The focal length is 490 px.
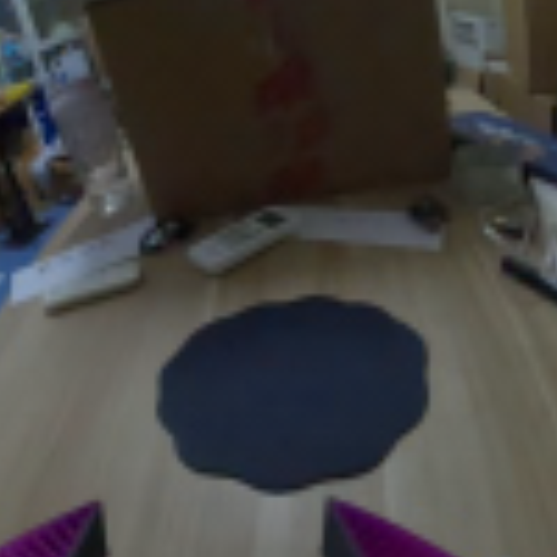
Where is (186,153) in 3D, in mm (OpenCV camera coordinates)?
(-111, -158, 589)

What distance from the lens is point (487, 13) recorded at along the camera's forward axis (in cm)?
318.6

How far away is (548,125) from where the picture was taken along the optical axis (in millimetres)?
1820

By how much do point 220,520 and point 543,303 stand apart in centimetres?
34.0

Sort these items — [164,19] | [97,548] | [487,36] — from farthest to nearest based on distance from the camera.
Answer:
[487,36] > [164,19] > [97,548]

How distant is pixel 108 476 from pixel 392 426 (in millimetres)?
208

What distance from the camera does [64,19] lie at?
511 mm

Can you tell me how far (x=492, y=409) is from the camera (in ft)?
1.065

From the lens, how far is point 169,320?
1.533 ft

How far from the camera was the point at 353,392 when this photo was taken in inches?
14.06

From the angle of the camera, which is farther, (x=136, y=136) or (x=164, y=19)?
(x=136, y=136)

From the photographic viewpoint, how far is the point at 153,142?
57.5 cm

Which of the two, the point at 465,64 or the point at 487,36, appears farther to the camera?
the point at 487,36

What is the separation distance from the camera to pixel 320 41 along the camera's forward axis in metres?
0.526

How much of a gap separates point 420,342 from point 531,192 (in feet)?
1.057

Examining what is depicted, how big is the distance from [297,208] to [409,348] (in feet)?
0.946

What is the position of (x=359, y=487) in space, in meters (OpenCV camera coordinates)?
(0.055, 0.131, 0.290)

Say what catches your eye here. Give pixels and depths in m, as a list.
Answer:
- round wooden table (80,453): 0.338 m
- dark round mouse mat (297,387): 0.370 m
- large cardboard box (270,80): 0.547 m
